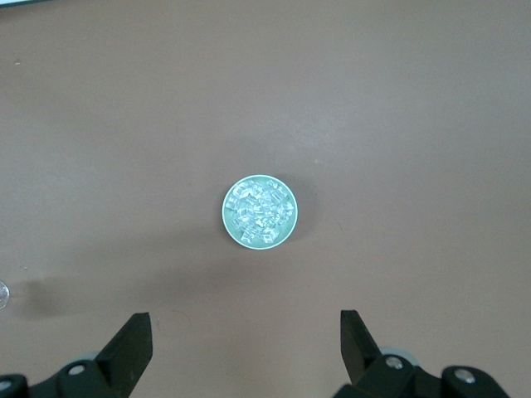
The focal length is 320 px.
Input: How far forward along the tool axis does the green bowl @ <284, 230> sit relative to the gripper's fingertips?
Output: Approximately 0.421 m
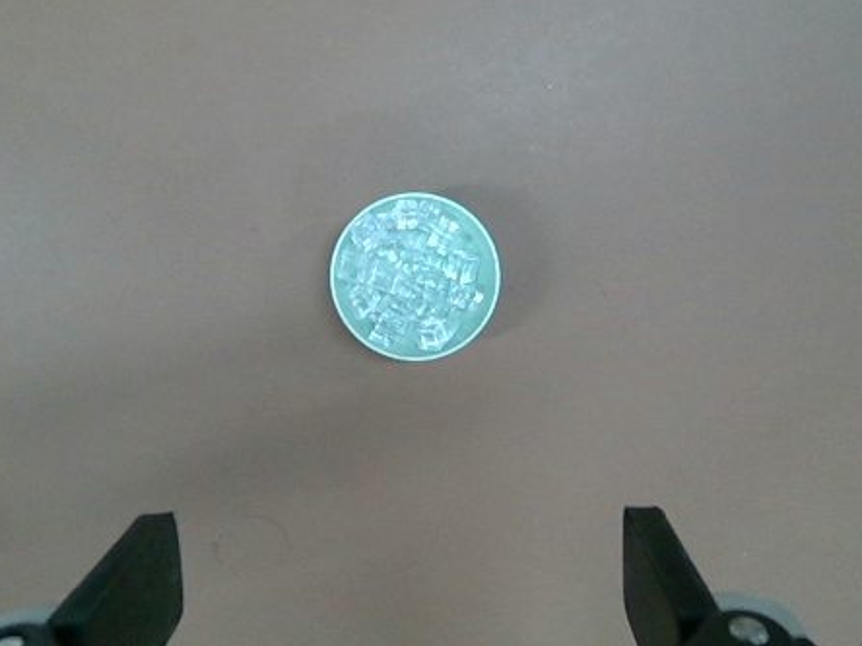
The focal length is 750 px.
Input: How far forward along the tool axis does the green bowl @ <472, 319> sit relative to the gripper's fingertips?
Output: Approximately 0.443 m
